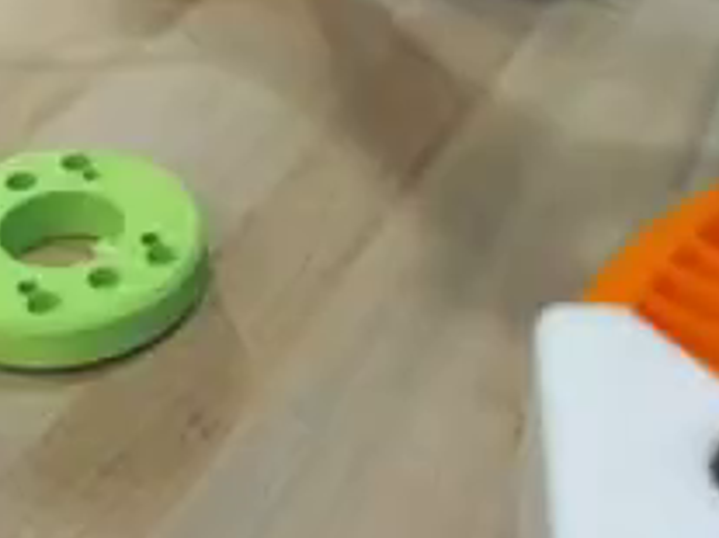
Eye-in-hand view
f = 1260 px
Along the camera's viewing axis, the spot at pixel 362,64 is 52cm out.
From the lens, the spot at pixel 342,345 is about 40cm away.
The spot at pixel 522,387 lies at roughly 39cm from the camera.
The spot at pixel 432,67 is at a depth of 52cm.
